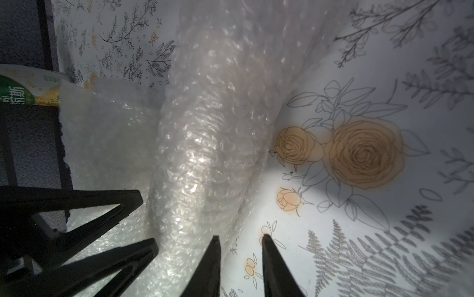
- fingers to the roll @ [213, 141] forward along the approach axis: 1.7 cm
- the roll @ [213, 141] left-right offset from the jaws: left 1.4 cm
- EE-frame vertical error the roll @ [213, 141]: up 5.2 cm
